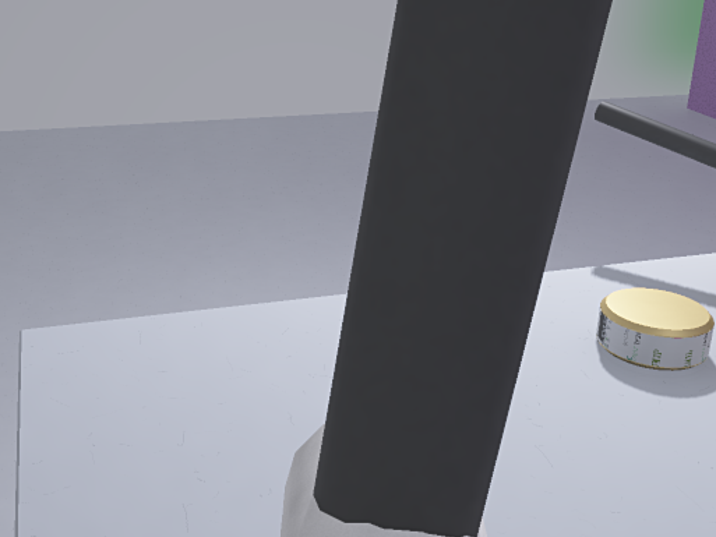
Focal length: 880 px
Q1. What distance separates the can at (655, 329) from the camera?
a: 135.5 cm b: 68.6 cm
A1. b

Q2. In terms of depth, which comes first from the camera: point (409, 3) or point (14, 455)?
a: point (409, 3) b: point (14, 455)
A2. a

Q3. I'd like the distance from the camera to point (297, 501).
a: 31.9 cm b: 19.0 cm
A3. a

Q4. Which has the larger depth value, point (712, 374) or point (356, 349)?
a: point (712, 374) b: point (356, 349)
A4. a

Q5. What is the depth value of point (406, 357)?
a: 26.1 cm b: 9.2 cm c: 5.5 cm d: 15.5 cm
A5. a

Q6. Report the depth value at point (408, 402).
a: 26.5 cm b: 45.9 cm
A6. a

